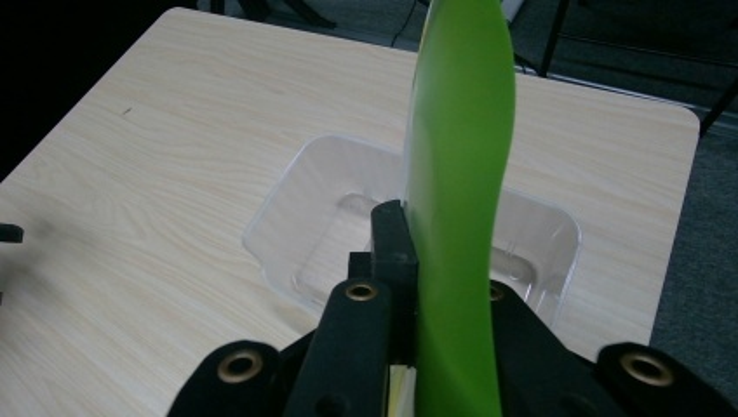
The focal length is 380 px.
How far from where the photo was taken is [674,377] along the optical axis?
0.180 feet

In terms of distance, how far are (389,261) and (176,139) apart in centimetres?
51.7

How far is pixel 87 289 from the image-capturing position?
0.434 m

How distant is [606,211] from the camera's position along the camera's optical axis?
34.7cm

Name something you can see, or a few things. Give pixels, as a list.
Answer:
- clear plastic bin (348, 185)
- green snack pouch (456, 174)

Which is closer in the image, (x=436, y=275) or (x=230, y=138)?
(x=436, y=275)

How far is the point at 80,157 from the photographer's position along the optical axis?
1.766ft

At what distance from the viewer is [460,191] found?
67mm

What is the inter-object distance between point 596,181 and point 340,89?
0.311 meters

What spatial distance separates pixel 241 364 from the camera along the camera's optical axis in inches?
2.39

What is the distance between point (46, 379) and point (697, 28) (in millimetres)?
1684

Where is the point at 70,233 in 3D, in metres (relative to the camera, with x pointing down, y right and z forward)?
(0.033, -0.380, 0.479)

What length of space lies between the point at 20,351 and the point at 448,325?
54.9cm

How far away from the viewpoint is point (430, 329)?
0.224ft

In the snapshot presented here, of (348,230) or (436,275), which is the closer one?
(436,275)

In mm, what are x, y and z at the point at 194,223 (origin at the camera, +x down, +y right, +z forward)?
(18, -204, 442)

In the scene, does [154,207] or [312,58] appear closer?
[154,207]

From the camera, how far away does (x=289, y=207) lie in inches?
13.66
